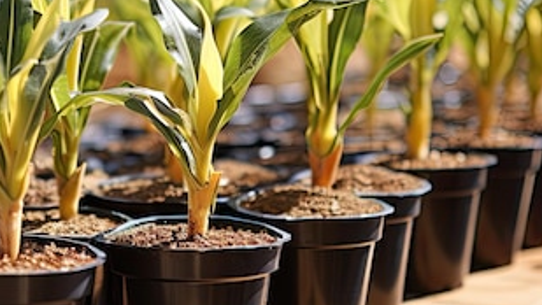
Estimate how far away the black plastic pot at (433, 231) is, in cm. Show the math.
Edges: (436, 150), (436, 293)
Actual span ≈ 26.7 cm
Span in pixels = 293 − 150 = 143 px
Focal length ≈ 1240 px
Depth = focal length × actual span ÷ span in pixels = 1240 × 26.7 ÷ 143 = 231.5 cm
